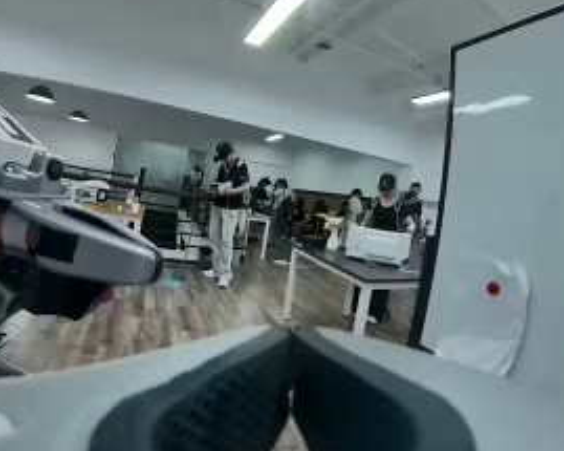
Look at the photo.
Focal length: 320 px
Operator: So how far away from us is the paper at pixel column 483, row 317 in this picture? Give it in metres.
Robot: 0.7
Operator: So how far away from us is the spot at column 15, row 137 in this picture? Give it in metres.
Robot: 0.2
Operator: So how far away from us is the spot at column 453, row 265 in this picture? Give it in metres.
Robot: 0.8
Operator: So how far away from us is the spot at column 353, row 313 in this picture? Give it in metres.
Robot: 3.6
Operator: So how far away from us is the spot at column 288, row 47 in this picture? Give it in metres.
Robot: 4.6
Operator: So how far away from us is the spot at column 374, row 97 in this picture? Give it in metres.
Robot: 5.3
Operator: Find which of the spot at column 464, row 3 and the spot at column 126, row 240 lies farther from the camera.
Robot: spot at column 464, row 3
